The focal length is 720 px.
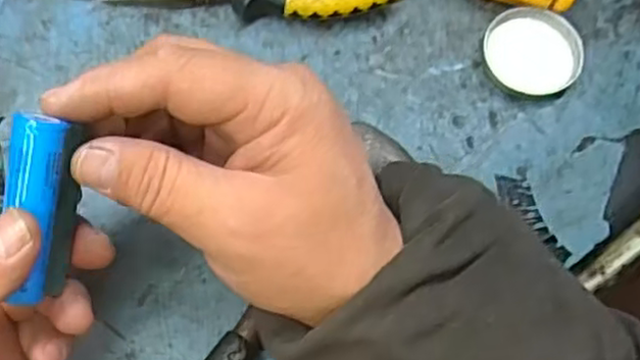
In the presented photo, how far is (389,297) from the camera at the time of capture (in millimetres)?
254

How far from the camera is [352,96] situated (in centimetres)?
39.9

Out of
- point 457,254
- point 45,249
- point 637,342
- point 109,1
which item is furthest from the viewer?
point 109,1

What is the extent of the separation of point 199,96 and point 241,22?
169 millimetres

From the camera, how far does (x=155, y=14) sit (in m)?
0.393

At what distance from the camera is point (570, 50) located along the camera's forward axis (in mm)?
421

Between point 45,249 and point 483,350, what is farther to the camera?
point 483,350

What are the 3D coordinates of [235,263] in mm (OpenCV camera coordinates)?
(-29, 29, 244)

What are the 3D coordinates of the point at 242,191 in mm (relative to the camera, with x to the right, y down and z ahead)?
(-27, 4, 243)

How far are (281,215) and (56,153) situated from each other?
3.09 inches

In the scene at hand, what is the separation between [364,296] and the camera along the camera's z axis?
0.253 m

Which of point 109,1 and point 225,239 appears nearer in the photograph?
point 225,239

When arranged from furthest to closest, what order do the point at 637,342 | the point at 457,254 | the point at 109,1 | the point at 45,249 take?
the point at 109,1 → the point at 637,342 → the point at 457,254 → the point at 45,249

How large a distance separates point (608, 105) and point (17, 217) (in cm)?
32.5

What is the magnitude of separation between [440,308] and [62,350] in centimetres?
14.4

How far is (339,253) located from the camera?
0.822 feet

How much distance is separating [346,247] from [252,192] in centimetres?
3.8

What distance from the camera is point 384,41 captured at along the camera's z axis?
41.3 cm

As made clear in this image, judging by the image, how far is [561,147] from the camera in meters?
0.408

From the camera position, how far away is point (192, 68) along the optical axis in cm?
24.1

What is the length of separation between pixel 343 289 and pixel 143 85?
0.098 meters

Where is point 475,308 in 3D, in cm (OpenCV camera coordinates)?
(5.4, 4.6, 26.7)

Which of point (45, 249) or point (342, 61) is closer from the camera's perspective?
point (45, 249)
